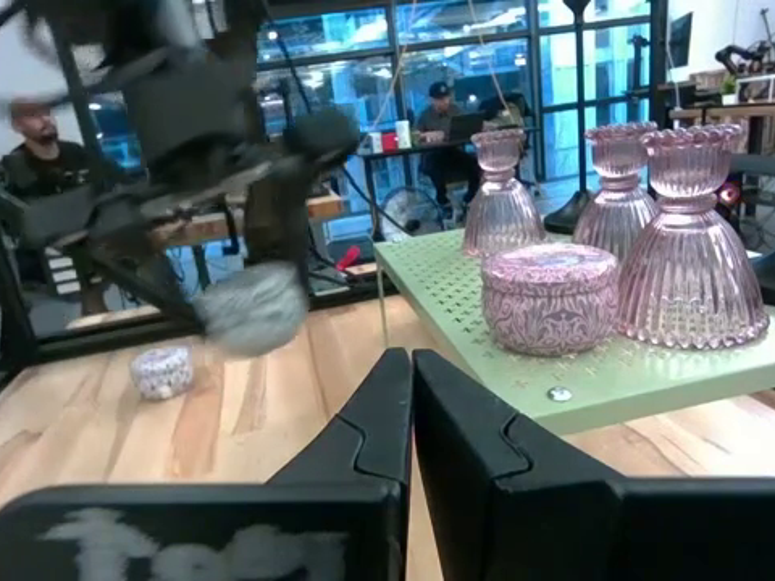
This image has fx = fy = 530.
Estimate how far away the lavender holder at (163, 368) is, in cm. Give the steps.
True size ≈ 5.9 cm
Edge pixels: (131, 377), (190, 370)
Size in the image = sqrt((190 - 131)^2 + (377 - 370)^2) = 59 px
Distance from the camera = focal length * true size / size in the image = 530 * 5.9 / 59 = 53.0 cm
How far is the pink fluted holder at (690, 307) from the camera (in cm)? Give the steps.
True size ≈ 9.7 cm
Edge pixels: (670, 130), (695, 347)
Size in the image = sqrt((695 - 670)^2 + (347 - 130)^2) = 218 px
Distance from the camera = focal length * true size / size in the image = 530 * 9.7 / 218 = 23.6 cm
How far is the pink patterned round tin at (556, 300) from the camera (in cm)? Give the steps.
True size ≈ 5.9 cm
Edge pixels: (483, 300), (615, 300)
Size in the image = 615 - 483 = 132 px
Distance from the camera = focal length * true size / size in the image = 530 * 5.9 / 132 = 23.7 cm
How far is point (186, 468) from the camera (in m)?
0.427
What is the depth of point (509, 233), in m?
0.398
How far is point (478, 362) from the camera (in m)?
0.247
